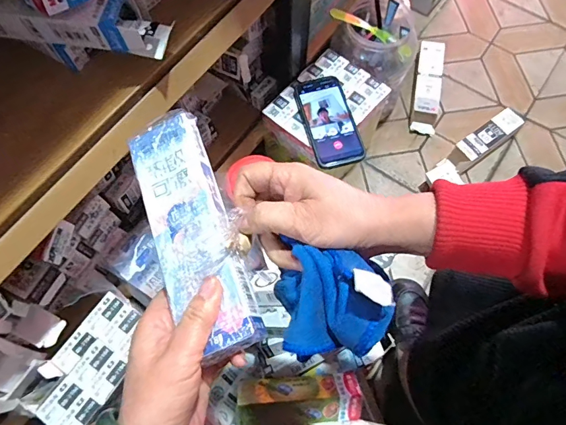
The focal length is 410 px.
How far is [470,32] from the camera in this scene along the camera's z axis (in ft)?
3.22

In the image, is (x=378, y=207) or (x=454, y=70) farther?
(x=454, y=70)

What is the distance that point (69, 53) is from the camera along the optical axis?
1.409 feet

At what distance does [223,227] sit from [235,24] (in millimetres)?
310

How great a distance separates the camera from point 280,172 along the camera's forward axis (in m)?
0.31

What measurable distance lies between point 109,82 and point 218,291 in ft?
1.08

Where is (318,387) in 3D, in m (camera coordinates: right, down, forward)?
(0.051, 0.252, 0.598)

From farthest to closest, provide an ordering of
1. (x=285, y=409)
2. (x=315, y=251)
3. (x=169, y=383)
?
(x=285, y=409) → (x=315, y=251) → (x=169, y=383)

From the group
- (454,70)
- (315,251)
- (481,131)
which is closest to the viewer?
(315,251)

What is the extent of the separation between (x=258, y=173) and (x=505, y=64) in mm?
876

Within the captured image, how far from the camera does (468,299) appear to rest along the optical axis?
0.53 metres

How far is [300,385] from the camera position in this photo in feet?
1.98

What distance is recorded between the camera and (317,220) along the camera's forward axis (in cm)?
29.1

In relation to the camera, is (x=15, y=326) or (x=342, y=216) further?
(x=15, y=326)

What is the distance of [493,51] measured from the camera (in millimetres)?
952

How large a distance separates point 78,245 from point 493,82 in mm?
900

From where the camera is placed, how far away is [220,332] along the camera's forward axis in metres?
0.28

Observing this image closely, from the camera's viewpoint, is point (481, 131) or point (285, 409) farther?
point (481, 131)

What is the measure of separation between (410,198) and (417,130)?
0.63m

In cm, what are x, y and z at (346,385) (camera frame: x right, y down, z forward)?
(9.3, 25.3, 60.5)

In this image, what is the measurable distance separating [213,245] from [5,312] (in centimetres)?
33.4

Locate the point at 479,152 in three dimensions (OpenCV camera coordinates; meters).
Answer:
(0.386, -0.118, 0.812)

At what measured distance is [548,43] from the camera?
960mm
